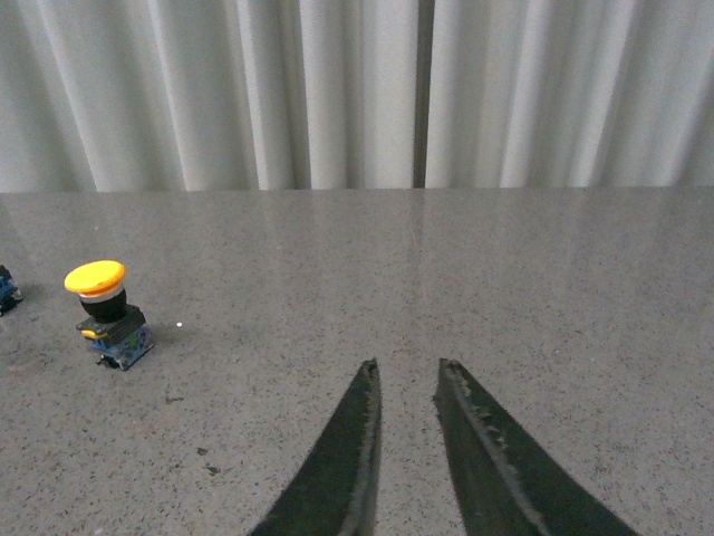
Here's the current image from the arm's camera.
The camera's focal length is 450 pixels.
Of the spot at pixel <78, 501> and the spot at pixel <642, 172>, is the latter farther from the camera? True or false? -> True
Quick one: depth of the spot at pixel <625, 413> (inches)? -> 11.4
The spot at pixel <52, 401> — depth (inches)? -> 12.0
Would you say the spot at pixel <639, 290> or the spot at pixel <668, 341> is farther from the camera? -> spot at pixel <639, 290>
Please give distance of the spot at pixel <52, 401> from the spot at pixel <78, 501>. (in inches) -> 3.7
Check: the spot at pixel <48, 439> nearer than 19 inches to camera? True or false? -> True
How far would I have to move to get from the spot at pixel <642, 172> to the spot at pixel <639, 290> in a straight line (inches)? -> 14.6
